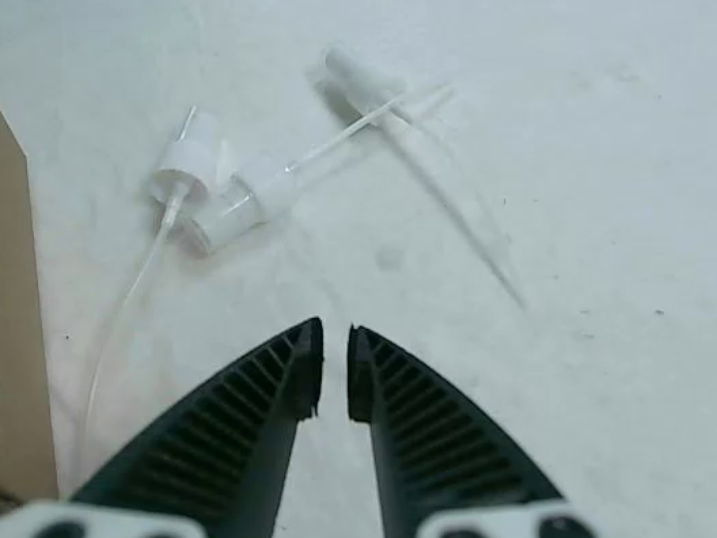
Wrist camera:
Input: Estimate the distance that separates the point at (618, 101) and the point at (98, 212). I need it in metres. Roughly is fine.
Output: around 0.25 m
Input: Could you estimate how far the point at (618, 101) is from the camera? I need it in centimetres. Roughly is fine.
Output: around 30 cm
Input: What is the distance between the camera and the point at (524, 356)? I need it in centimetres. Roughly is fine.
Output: around 22 cm
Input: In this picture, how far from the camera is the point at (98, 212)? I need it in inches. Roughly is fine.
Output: around 10 in
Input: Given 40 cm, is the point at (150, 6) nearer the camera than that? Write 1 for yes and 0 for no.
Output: 1
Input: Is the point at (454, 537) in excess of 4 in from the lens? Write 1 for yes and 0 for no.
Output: 0
